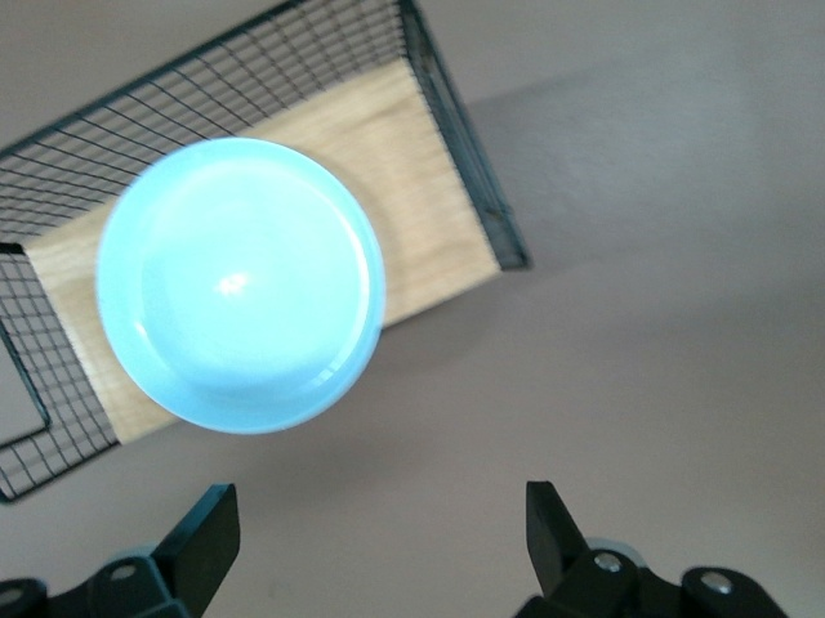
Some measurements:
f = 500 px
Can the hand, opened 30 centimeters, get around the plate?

yes

